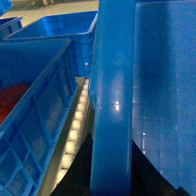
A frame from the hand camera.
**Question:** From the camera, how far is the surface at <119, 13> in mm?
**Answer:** approximately 79 millimetres

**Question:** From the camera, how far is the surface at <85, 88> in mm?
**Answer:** approximately 559 millimetres

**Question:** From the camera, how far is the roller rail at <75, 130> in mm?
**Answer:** approximately 417 millimetres

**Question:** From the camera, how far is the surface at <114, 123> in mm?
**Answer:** approximately 67 millimetres

